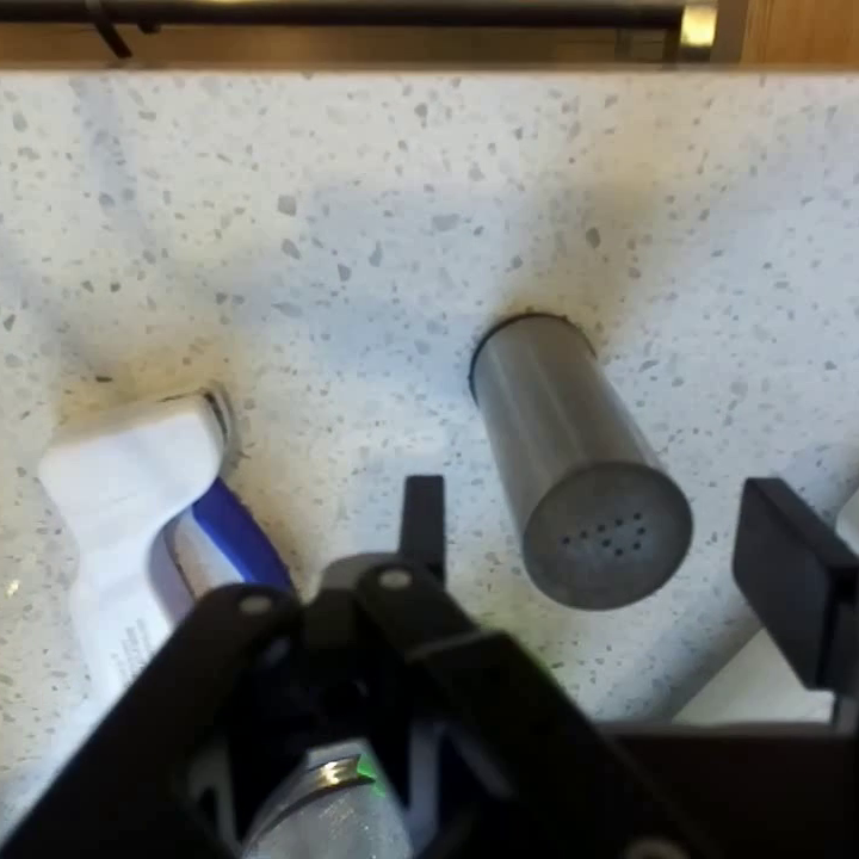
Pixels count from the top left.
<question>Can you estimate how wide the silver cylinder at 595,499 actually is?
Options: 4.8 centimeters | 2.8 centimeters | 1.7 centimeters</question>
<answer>2.8 centimeters</answer>
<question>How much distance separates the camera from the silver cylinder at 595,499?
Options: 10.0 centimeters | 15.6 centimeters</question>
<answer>15.6 centimeters</answer>
